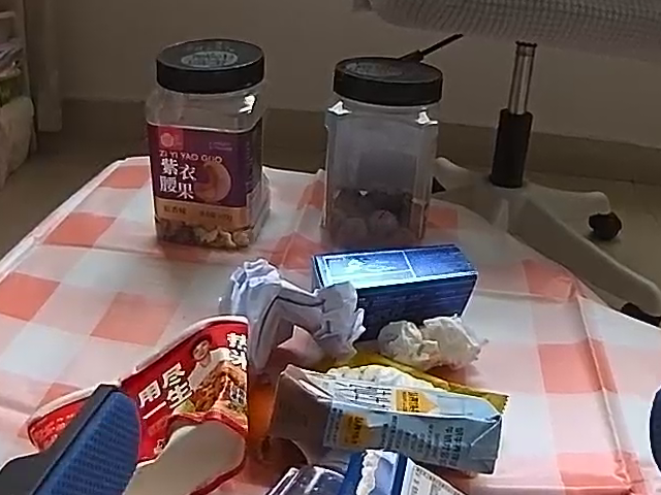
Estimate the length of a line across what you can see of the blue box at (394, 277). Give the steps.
Actual size ≈ 5.2 cm
Edges: (392, 249), (398, 322)
Size in the image = √((398 − 392)² + (322 − 249)²) = 73 px
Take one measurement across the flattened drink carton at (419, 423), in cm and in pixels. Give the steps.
Actual size ≈ 11.5 cm
Edges: (276, 409), (501, 432)
Size in the image = √((501 − 276)² + (432 − 409)²) = 226 px
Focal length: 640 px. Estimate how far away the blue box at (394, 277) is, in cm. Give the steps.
Distance = focal length × actual size ÷ size in the image = 640 × 5.2 ÷ 73 = 45.6 cm
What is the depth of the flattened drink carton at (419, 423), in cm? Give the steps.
Distance = focal length × actual size ÷ size in the image = 640 × 11.5 ÷ 226 = 32.6 cm
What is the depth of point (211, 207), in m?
0.531
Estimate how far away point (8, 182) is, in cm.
119.9
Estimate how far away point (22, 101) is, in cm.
122.2
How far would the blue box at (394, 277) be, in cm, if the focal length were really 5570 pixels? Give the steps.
Distance = focal length × actual size ÷ size in the image = 5570 × 5.2 ÷ 73 = 396.8 cm
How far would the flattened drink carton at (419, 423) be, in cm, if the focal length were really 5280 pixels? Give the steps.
Distance = focal length × actual size ÷ size in the image = 5280 × 11.5 ÷ 226 = 268.7 cm
